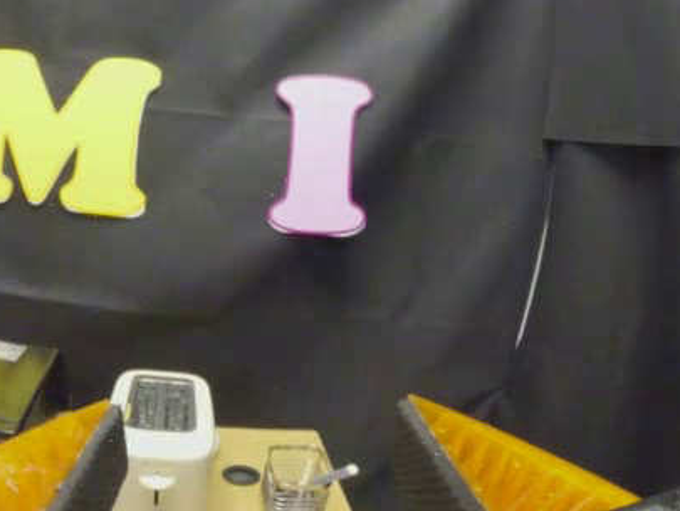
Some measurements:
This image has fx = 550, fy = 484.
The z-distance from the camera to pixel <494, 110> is 985 mm.
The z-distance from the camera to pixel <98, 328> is 858 mm.
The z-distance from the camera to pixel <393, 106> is 915 mm.
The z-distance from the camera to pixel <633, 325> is 794 mm.
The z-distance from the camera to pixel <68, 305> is 837 mm.
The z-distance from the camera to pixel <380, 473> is 1083 mm.
